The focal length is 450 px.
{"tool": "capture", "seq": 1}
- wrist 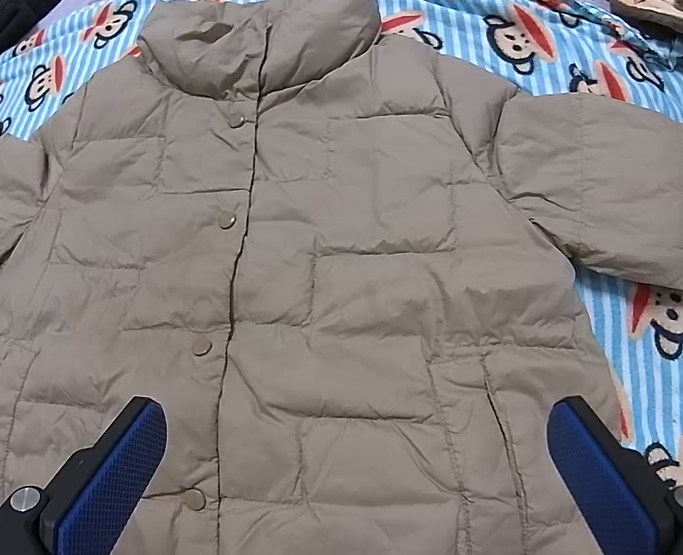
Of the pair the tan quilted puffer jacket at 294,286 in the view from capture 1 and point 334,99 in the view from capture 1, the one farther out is point 334,99 in the view from capture 1.
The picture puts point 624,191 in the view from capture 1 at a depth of 29.8 centimeters.
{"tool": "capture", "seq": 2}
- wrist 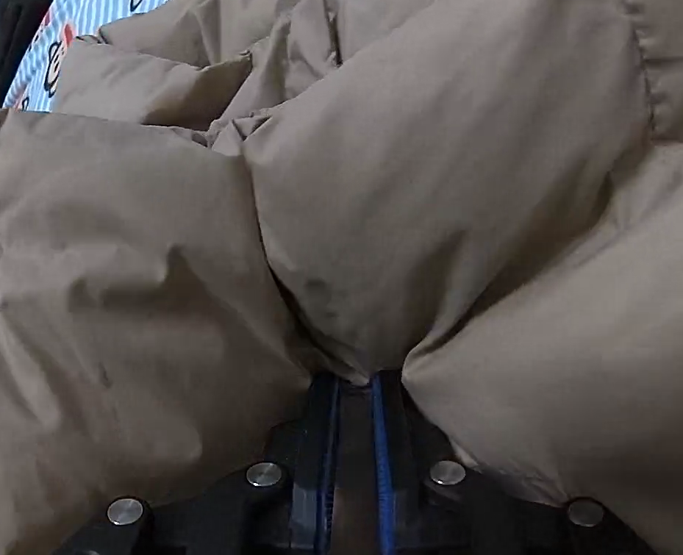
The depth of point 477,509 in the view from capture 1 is 24.4 centimeters.
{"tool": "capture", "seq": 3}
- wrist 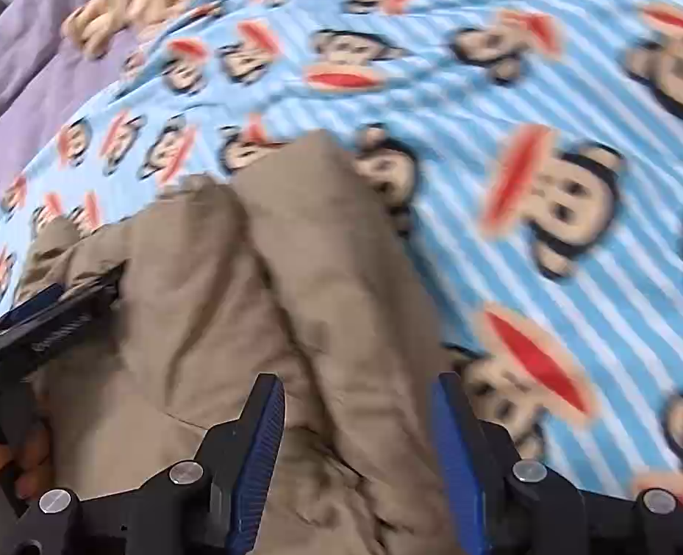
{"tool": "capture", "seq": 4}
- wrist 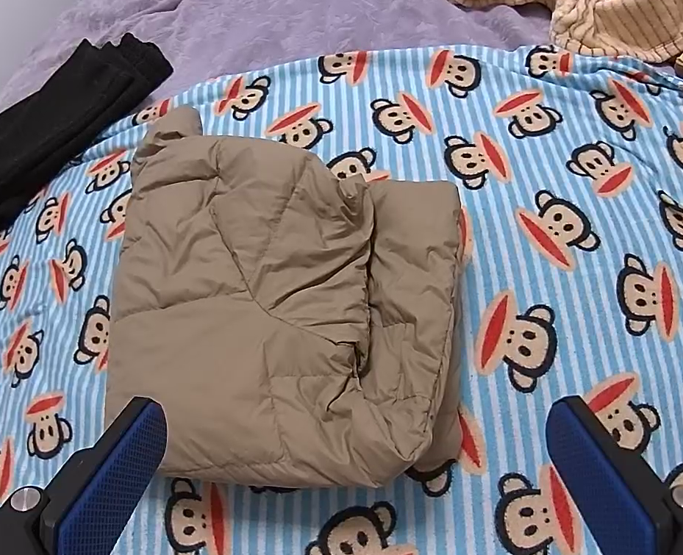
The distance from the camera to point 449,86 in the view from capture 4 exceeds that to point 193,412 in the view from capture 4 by 26.4 centimeters.
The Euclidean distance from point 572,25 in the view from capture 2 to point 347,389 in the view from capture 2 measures 10.0 centimeters.
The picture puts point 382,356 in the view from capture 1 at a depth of 28.9 centimeters.
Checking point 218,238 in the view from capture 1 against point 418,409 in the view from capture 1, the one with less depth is point 418,409 in the view from capture 1.
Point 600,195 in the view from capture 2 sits 8.0 centimeters from the camera.
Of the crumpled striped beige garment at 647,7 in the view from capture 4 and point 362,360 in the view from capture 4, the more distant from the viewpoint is the crumpled striped beige garment at 647,7 in the view from capture 4.
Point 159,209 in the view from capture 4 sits 37.3 centimeters from the camera.
